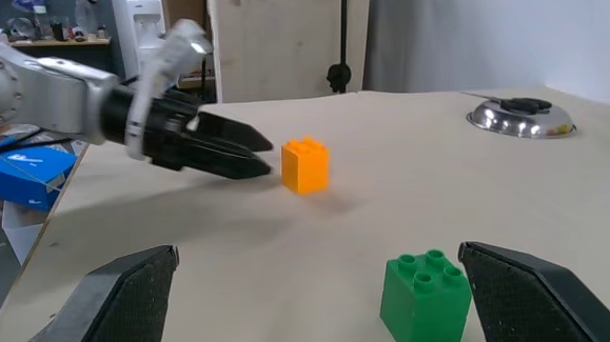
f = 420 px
<question>To shift a digital zoom from framing the orange cube located at (303, 157) to framing the green cube located at (426, 293), which horizontal direction must the view pan in the image, left or right?</question>
<answer>Right.</answer>
<question>Compared with the orange cube located at (303, 157), which side edge of the frame is the green cube located at (426, 293) closer to, left or right?</question>
<answer>Right.</answer>
<question>If a horizontal line swept up the image from its bottom edge, which would it touch first, the orange cube located at (303, 157) or the green cube located at (426, 293)?</question>
<answer>The green cube.</answer>
